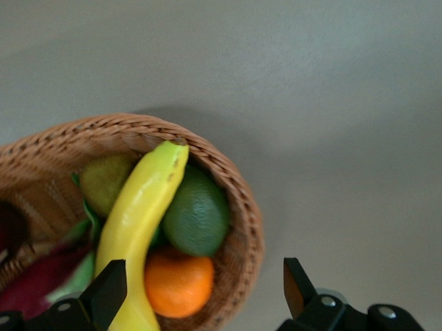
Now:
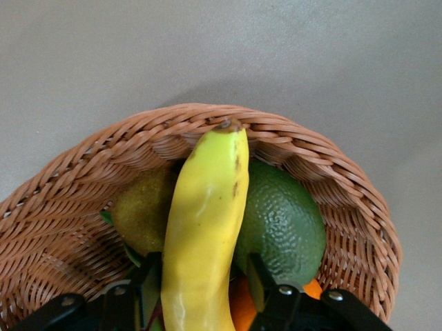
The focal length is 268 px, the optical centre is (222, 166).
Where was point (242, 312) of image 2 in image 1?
[151, 266]
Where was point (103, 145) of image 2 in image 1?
[90, 126]
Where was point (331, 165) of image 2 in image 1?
[230, 179]
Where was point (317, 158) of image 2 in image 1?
[221, 172]
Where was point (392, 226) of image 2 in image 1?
[261, 229]
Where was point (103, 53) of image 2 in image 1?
[108, 65]
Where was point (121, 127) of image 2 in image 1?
[104, 118]
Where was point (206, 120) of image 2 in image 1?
[159, 129]
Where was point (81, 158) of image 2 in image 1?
[73, 130]
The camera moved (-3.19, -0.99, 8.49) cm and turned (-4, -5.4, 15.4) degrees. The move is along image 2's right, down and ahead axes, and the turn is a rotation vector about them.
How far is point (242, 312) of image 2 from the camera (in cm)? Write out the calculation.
Match in image 1: (151, 266)
Lens distortion: small
Corrected for the turn = (151, 266) rotated by (4, 5.4, -15.4) degrees = (204, 255)
Parallax in y = 255 - 312 = -57 px
Pixels from centre = 255 - 166 = 89 px
Depth = (focal length * move down - pixels from centre * move ahead) / parallax = (268 * (-0.99) - 89 * 8.49) / (-57) = (-265.32 - 755.61) / (-57) = -1020.93 / (-57) = 17.9 cm
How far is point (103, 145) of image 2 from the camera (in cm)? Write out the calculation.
Match in image 1: (90, 126)
Lens distortion: small
Corrected for the turn = (90, 126) rotated by (4, 5.4, -15.4) degrees = (111, 141)
Parallax in x = 111 - 103 = 8 px, too small to triangulate
Estimated depth ≈ 14.5 cm
